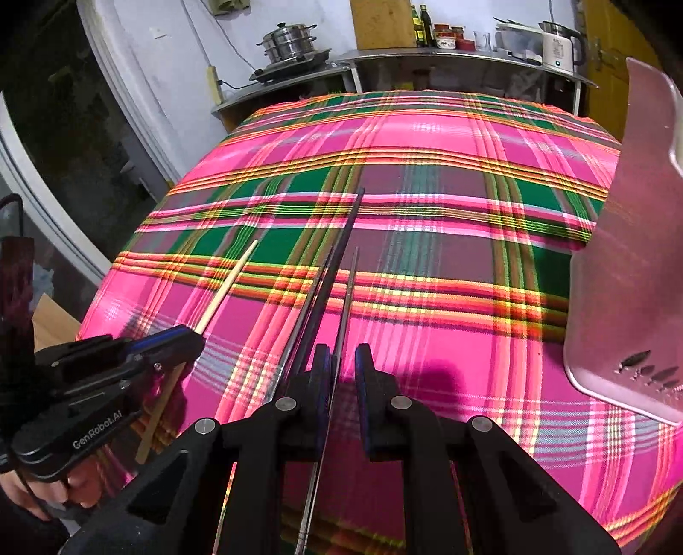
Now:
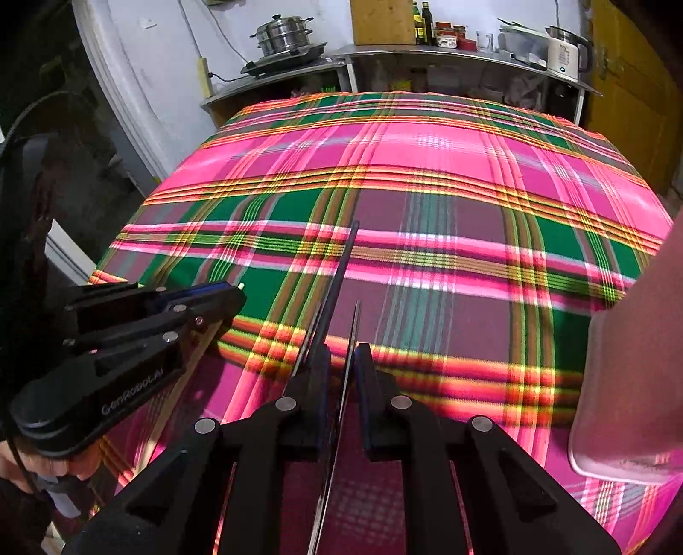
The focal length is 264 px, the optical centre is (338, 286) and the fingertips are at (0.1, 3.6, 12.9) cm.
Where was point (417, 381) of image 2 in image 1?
[413, 298]
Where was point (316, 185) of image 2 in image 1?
[326, 165]
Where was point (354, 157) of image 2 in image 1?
[358, 142]
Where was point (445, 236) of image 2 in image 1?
[434, 194]
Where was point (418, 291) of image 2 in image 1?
[412, 233]
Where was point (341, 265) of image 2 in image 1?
[349, 220]
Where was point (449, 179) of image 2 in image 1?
[438, 154]
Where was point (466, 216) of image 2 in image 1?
[453, 180]
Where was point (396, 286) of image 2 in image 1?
[394, 231]
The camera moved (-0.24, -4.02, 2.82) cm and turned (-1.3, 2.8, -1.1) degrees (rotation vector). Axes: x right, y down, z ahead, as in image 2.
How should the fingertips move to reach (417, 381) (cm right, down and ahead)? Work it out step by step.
In image 1: (413, 298)
Lens distortion: small
Corrected for the turn = (413, 298) rotated by (1.3, -2.8, 1.1) degrees = (399, 293)
Disparity in y = 293 - 381 = -88 px
Pixels from centre = 293 - 286 = 7 px
Depth = (focal length × move down - pixels from centre × move ahead) / disparity = (264 × (-4.02) - 7 × 2.82) / (-88) = (-1061.28 - 19.74) / (-88) = -1081.02 / (-88) = 12.3 cm
Right of the camera ≈ 4.0 cm
Down from the camera ≈ 4.7 cm
From the fingertips = (right, down, depth) - fingertips = (4.0, 4.7, 12.3) - (0.1, 3.6, 12.9) = (3.9, 1.1, -0.6) cm
Between the fingers? maybe
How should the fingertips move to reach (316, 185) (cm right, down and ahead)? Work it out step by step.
In image 1: (326, 165)
Lens distortion: too large to triangulate
Estimated depth ≈ 20.4 cm
Right of the camera ≈ -1.8 cm
Down from the camera ≈ -8.3 cm
From the fingertips = (right, down, depth) - fingertips = (-1.8, -8.3, 20.4) - (0.1, 3.6, 12.9) = (-1.9, -11.9, 7.5) cm
Between the fingers? no
